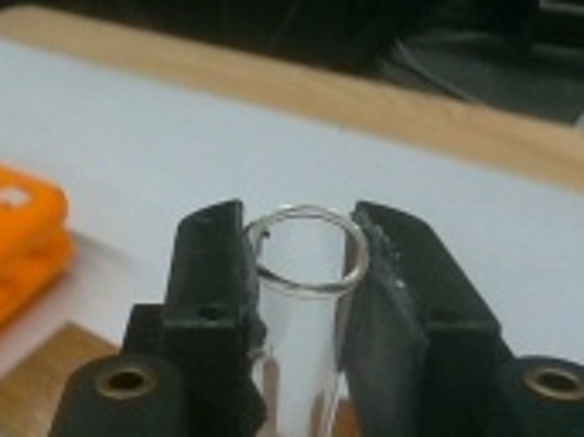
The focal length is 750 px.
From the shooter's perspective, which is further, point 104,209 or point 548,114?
point 548,114

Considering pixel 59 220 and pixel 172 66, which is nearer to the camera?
pixel 59 220

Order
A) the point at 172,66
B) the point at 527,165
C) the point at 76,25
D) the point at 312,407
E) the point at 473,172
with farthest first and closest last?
the point at 76,25
the point at 172,66
the point at 527,165
the point at 473,172
the point at 312,407

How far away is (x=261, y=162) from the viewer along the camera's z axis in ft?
1.355

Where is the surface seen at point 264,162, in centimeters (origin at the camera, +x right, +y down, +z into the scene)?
(-1.6, -3.1, 41.3)

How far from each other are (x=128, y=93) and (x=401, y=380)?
435 mm

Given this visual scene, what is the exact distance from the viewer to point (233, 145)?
0.427 m

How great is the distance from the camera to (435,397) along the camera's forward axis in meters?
0.077

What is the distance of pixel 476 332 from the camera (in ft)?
0.245

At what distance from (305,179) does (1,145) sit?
7.39 inches

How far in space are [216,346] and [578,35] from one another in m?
2.151

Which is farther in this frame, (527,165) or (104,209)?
(527,165)

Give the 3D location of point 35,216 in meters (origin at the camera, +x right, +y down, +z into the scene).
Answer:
(-0.105, -0.001, 0.297)

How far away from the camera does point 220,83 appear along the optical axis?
53.4 centimetres

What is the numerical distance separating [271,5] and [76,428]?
163.9 cm

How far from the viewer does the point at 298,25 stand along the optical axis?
5.481 feet

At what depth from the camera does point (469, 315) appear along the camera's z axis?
0.076 metres

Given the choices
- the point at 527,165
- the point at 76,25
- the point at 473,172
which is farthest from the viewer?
the point at 76,25

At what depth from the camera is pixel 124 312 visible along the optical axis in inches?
12.50

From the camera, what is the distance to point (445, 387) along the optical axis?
7.7 centimetres

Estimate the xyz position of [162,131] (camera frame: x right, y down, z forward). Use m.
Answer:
(-0.079, -0.052, 0.442)

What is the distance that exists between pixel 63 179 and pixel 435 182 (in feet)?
0.659

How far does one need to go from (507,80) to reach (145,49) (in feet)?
4.632
